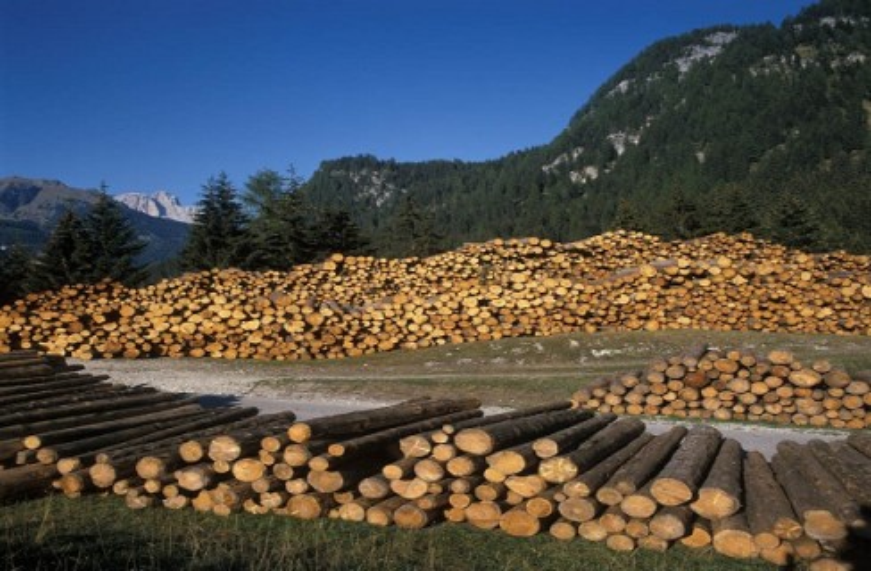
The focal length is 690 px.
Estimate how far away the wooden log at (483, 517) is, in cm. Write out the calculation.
Edge pixels: (464, 515), (502, 515)
Actual size ≈ 34.7 cm
Apparent size = 502 − 464 = 38 px
Depth = focal length × actual size ÷ apparent size = 690 × 34.7 ÷ 38 = 630.1 cm
